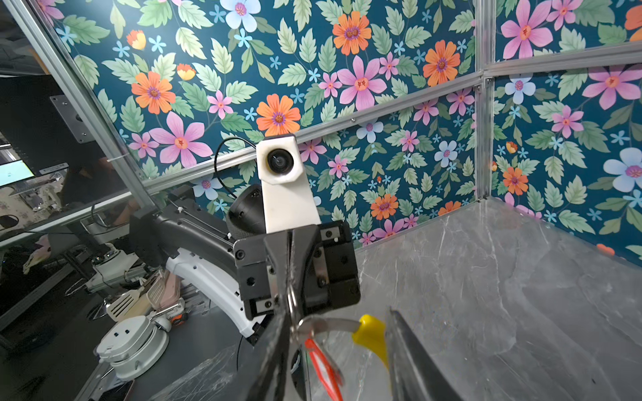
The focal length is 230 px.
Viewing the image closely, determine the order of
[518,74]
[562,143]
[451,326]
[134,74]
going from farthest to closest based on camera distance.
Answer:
[518,74] > [562,143] > [134,74] > [451,326]

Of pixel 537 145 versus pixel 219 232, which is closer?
pixel 219 232

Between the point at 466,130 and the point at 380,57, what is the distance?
382 mm

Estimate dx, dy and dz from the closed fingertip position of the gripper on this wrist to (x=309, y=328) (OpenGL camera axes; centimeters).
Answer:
(-1.2, -1.3, -1.8)

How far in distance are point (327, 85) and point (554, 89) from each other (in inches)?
21.99

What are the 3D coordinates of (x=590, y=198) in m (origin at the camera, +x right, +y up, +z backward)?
(0.609, -0.012, -0.541)

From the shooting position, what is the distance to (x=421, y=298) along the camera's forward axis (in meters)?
0.543

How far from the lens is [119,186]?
65.6 centimetres

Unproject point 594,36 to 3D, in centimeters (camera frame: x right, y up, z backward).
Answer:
(51.8, 29.7, -45.1)

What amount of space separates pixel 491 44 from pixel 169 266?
37.13 inches

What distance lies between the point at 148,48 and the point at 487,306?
924 mm

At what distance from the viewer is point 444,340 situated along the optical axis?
45.3cm

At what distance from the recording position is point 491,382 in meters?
0.379

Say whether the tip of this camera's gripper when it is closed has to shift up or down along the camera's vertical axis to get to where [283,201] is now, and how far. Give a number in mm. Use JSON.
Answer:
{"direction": "up", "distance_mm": 44}

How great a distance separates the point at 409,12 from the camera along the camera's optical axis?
609 millimetres

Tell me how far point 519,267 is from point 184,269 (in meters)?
0.720

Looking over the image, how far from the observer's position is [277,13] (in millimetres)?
545

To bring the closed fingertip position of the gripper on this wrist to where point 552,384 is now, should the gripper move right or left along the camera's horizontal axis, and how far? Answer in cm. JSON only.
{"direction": "right", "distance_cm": 34.2}

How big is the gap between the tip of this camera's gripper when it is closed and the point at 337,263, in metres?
0.105

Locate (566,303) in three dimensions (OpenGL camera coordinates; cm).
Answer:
(45.8, -20.7, -44.8)

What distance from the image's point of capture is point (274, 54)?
0.572 m

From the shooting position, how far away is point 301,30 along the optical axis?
0.568m

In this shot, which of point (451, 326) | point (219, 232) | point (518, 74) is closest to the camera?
point (219, 232)

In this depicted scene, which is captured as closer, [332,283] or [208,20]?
[332,283]

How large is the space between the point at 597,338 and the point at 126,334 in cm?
100.0

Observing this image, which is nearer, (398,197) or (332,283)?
(332,283)

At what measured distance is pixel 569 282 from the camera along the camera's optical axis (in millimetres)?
481
